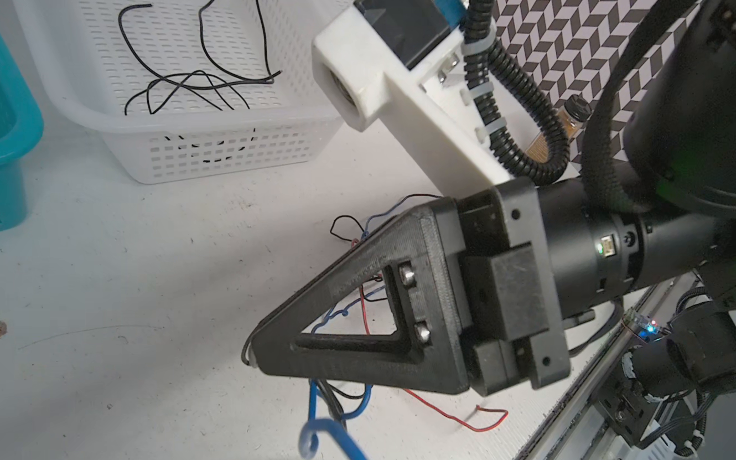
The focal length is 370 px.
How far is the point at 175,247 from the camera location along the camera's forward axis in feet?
1.19

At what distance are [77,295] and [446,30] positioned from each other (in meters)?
0.34

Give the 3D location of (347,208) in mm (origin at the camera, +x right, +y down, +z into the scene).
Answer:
(-21, -20, 456)

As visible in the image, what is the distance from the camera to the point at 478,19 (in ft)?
0.48

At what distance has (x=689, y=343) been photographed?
0.36 metres

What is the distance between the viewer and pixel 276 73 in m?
0.49

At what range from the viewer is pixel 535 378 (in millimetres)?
112

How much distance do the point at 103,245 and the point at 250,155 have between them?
0.515ft

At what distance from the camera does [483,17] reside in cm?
14.7

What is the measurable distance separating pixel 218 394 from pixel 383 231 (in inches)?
9.83

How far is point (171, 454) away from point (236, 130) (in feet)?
0.85

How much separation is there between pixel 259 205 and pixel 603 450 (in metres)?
0.45

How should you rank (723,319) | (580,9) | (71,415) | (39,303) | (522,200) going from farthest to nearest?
(580,9) > (723,319) > (39,303) > (71,415) > (522,200)

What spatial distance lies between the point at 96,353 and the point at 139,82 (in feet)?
0.97

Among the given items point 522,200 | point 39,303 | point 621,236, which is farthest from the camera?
point 39,303

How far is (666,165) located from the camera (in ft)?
0.42

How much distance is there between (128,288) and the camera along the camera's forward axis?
0.33 meters

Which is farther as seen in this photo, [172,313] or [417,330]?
[172,313]

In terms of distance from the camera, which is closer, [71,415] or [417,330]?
[417,330]

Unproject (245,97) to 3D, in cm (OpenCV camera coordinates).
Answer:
(-14.9, -14.9, 49.6)

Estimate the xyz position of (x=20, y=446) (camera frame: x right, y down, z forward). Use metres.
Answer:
(-0.231, 0.135, 0.244)

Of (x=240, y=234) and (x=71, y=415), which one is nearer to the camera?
(x=71, y=415)

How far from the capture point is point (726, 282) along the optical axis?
0.16 meters
